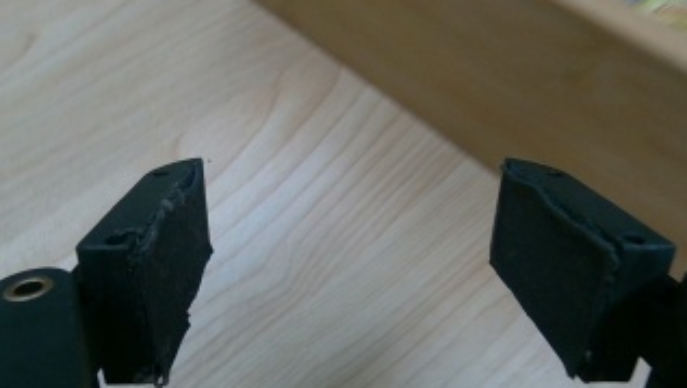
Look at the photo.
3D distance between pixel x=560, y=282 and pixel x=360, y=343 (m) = 0.082
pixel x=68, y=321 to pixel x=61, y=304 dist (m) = 0.004
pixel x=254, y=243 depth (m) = 0.165
